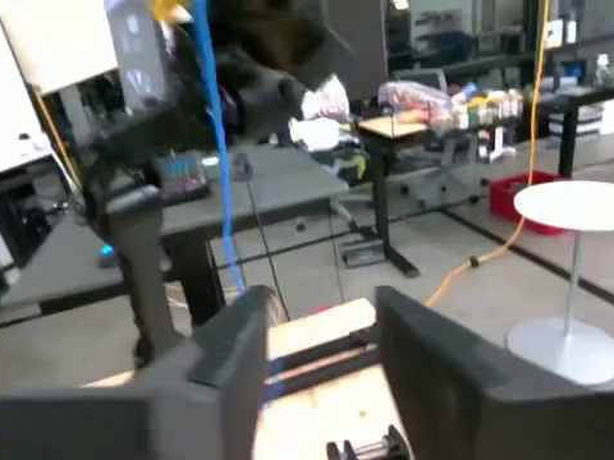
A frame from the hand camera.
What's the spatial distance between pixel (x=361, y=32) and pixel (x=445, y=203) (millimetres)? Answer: 1425
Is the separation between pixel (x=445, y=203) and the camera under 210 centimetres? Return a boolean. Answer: False
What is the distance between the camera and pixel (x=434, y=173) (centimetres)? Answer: 343.6
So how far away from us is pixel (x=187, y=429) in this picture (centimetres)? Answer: 4.5
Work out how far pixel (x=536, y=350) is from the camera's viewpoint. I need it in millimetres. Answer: 1695
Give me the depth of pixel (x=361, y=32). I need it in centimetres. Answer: 309.4
